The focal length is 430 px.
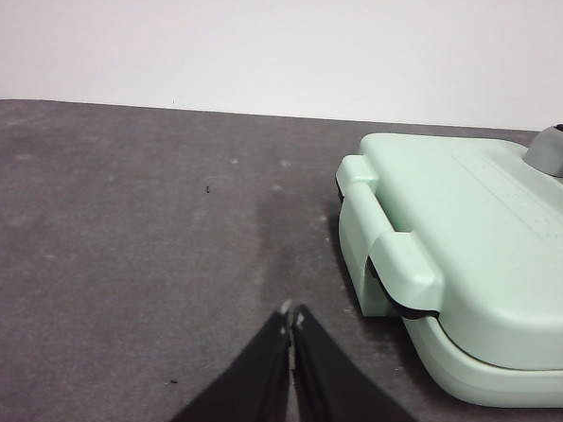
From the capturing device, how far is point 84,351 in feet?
0.868

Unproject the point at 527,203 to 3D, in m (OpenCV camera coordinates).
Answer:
(0.170, -0.005, 0.295)

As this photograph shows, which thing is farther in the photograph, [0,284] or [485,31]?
[485,31]

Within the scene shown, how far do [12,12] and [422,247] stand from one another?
0.654 metres

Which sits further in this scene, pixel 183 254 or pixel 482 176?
pixel 183 254

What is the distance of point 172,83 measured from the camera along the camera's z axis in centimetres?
67.9

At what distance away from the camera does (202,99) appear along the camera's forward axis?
27.33 inches

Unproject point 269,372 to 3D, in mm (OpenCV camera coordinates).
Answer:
(-2, 31, 83)

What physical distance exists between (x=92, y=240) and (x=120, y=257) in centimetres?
3.6

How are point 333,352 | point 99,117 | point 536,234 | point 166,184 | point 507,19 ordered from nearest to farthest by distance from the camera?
point 333,352 < point 536,234 < point 166,184 < point 99,117 < point 507,19

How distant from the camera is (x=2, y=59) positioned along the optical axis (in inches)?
25.24

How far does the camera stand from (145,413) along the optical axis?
0.233m

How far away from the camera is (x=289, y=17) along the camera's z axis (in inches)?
25.44

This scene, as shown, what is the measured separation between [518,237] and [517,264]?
0.030 m

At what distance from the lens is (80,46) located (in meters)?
0.642

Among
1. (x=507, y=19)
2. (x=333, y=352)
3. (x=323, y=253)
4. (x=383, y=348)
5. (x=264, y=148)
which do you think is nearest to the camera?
(x=333, y=352)

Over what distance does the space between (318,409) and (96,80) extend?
696mm

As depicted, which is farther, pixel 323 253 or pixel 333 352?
pixel 323 253

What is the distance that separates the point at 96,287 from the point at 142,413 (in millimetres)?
114

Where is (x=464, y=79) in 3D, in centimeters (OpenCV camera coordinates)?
(30.5, -22.1, 71.7)

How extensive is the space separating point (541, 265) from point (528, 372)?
59 mm

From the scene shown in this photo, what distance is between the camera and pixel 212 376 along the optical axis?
25.6 cm

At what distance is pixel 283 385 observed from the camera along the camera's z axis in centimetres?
10.2
